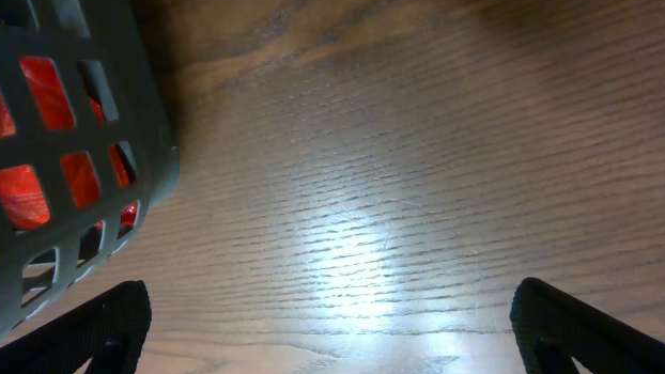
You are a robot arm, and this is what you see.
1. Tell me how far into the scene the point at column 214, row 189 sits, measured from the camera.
20.9 cm.
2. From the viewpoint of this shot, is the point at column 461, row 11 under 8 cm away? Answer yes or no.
No.
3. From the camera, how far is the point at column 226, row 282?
22.9 cm.
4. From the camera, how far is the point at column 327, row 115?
17.7 cm.
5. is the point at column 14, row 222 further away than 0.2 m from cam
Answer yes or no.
No.
